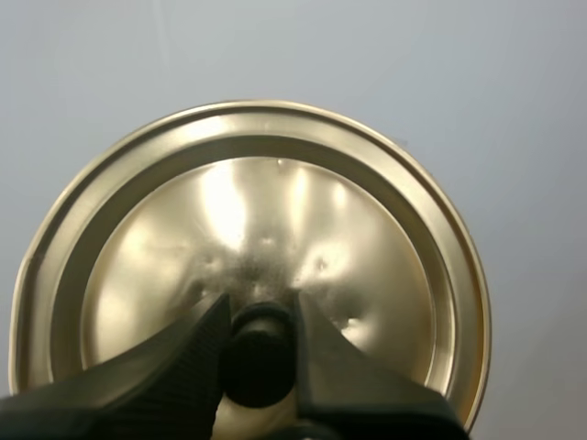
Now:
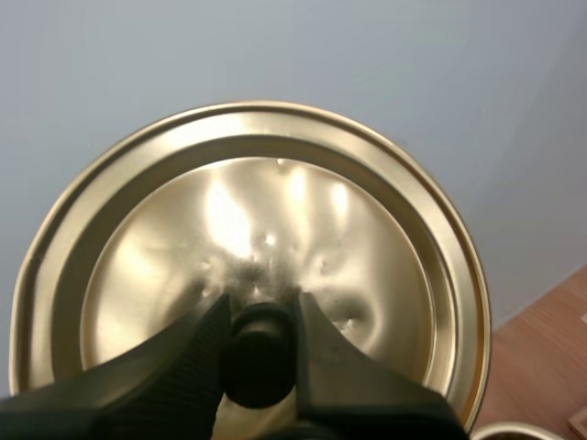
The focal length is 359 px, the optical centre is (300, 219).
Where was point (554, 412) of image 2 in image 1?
out of view
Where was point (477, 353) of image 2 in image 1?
moved
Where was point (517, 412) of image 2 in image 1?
out of view
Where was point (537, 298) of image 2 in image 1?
out of view
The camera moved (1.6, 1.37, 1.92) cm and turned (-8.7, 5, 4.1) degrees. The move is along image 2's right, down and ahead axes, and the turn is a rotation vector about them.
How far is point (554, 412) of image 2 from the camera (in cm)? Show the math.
Same point in image 1: out of view, so can't triangulate
Estimated depth ≈ 49.5 cm
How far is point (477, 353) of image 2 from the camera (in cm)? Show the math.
Same point in image 1: it moved, so can't triangulate
Estimated depth ≈ 13.7 cm
